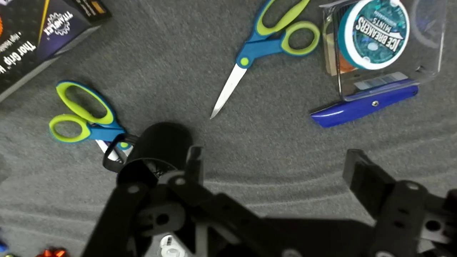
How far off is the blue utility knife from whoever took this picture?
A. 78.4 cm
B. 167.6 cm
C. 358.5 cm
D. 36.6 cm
D
